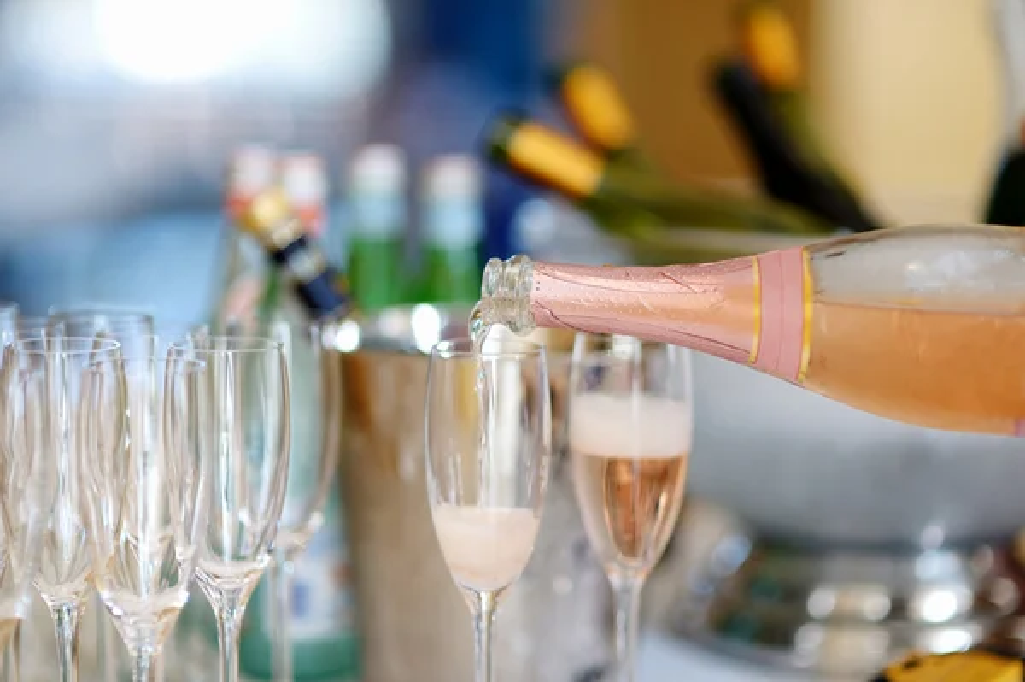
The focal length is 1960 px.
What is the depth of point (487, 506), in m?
0.788
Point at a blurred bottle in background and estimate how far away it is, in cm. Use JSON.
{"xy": [238, 243], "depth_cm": 114.9}
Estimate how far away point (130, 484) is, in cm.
75.5
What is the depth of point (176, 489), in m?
0.754
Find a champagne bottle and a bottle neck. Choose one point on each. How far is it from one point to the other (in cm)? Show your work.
Champagne bottle: pixel (629, 188), depth: about 114.3 cm
Bottle neck: pixel (632, 301), depth: about 75.0 cm
Difference across the image: about 7.7 cm
Depth difference = 114.3 - 75.0 = 39.3 cm
Total distance = sqrt(difference across the image^2 + depth difference^2) = sqrt(7.7^2 + 39.3^2) = 40.0 cm
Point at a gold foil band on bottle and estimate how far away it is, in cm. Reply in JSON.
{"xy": [783, 313], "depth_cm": 75.6}
